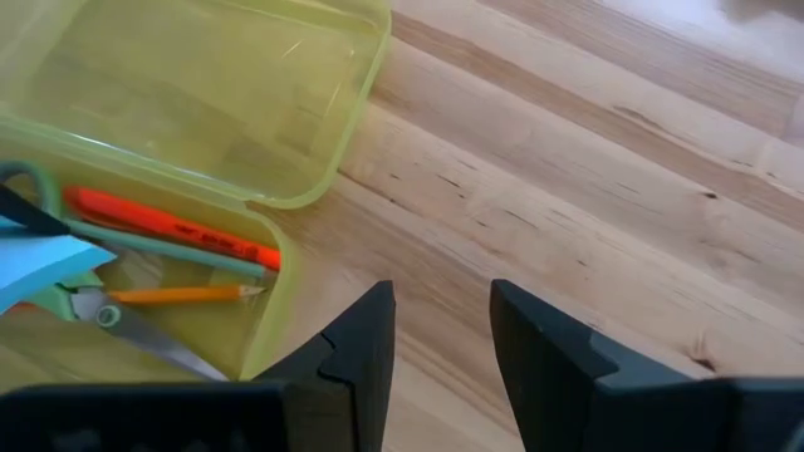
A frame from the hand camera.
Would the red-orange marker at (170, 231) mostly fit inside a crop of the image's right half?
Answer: No
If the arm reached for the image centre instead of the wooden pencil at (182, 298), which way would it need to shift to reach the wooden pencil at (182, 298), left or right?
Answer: Left
